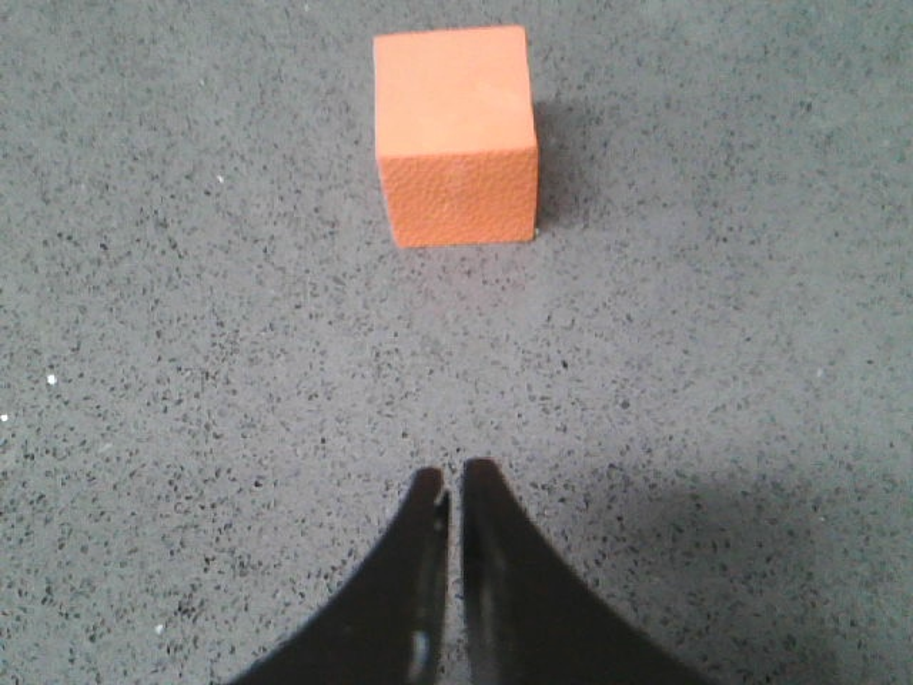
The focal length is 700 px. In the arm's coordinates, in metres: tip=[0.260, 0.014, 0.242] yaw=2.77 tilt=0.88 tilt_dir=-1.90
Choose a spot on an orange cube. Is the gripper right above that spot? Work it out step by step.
Orange cube: at (458, 149)
Where the gripper would land: (493, 625)
Error right in the image ≈ -0.004 m
Error up in the image ≈ 0.148 m
Image right, in the arm's axes = (cos(yaw), sin(yaw)) = (cos(2.77), sin(2.77)) = (-0.932, 0.363)
Image up, in the arm's axes = (-sin(yaw), cos(yaw)) = (-0.363, -0.932)
Move = error right · image right + error up · image up = -0.004 · (-0.932, 0.363) + 0.148 · (-0.363, -0.932) = (-0.050, -0.139) m
Goal = tip + move = (0.260, 0.014) + (-0.050, -0.139) = (0.210, -0.125) m
Length of the move = √((-0.050)² + (-0.139)²) = 0.148 m
Lined up (within 0.02 m)? 0.148 ≥ 0.02, so no
